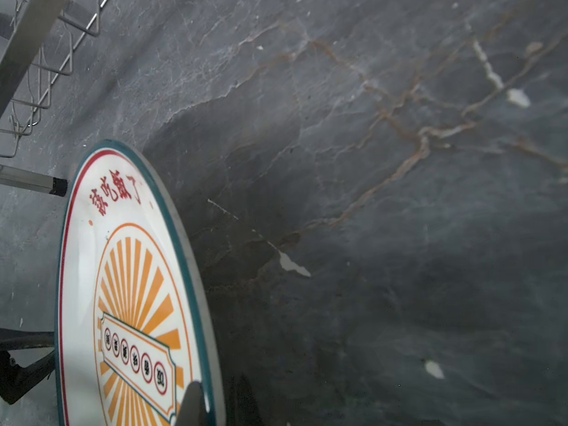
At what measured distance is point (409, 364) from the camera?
107mm

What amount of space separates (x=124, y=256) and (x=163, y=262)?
40mm

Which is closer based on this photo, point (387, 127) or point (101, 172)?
point (387, 127)

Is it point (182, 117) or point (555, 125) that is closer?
point (555, 125)

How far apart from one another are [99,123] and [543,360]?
0.282 m

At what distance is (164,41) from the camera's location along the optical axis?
198 millimetres

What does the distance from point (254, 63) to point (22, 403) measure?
358 millimetres

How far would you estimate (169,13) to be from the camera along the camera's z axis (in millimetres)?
199

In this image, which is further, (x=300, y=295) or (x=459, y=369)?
(x=300, y=295)

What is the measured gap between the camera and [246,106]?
15.4cm

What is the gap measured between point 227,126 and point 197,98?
3.3 centimetres

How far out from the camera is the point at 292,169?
13.7 cm

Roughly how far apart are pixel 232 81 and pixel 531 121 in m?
0.119

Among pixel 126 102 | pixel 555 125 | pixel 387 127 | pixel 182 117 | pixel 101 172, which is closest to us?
pixel 555 125

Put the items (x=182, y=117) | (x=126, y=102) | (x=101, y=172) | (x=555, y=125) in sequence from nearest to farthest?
(x=555, y=125), (x=101, y=172), (x=182, y=117), (x=126, y=102)

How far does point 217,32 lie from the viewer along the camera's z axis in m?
0.172

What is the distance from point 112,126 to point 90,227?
89 mm

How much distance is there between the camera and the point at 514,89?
0.345 ft

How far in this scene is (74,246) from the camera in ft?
0.600

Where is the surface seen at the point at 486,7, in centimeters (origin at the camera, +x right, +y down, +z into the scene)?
(6.0, -5.9, 11.1)

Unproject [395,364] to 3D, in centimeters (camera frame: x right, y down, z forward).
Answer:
(3.5, 4.6, 10.9)

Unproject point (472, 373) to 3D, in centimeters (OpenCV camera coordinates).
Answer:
(5.1, 4.3, 10.0)

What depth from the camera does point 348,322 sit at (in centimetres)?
11.8
